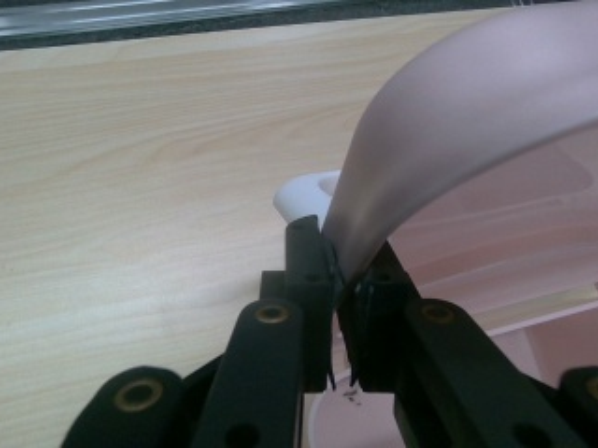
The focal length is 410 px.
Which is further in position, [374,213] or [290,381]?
[374,213]

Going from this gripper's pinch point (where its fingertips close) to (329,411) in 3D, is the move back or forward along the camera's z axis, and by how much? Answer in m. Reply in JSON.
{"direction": "forward", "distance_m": 0.179}

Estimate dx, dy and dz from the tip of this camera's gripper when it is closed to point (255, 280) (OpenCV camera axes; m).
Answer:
(-0.041, 0.037, 0.200)

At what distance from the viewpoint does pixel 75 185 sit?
1.005 feet

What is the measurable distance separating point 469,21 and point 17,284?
1.530ft

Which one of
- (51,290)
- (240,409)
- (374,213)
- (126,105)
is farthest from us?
(126,105)

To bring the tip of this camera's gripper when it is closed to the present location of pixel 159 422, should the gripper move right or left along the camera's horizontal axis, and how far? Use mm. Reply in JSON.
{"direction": "left", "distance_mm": 25}

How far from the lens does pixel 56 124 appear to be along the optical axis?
1.034ft

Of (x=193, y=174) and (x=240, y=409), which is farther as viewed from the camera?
(x=193, y=174)

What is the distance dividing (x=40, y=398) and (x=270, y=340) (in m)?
0.283

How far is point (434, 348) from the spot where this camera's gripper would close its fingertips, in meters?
0.053

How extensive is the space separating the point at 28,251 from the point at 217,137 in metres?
0.165

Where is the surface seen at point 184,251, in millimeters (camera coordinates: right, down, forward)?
(-88, 21, 310)

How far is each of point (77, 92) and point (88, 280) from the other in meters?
0.155

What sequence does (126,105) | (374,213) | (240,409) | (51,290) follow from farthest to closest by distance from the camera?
(126,105), (51,290), (374,213), (240,409)

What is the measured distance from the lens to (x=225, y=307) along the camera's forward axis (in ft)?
1.000

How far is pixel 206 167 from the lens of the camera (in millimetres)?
329

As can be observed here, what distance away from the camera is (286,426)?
5.0cm

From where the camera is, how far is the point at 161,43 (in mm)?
348

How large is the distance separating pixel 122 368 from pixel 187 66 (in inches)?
9.81

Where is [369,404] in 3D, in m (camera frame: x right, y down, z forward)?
(0.052, 0.134, 0.300)

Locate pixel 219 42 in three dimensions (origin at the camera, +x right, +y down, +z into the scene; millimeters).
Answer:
(-71, -162, 358)

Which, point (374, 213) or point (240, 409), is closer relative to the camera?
point (240, 409)

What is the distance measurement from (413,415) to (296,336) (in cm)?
2.7

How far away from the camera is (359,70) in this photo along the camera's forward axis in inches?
14.81

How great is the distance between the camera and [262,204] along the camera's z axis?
1.082 feet

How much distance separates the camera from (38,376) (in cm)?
27.1
